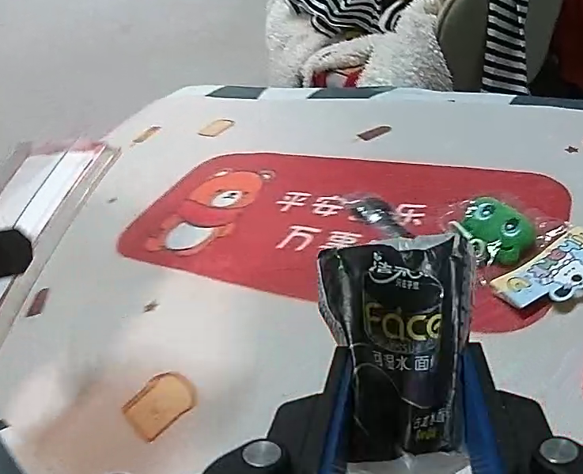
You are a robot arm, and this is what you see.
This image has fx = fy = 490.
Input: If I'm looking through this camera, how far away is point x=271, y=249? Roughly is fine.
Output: 0.37 m
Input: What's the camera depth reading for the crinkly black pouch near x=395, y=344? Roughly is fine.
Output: 0.10 m
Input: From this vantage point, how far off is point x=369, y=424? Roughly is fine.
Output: 0.10 m
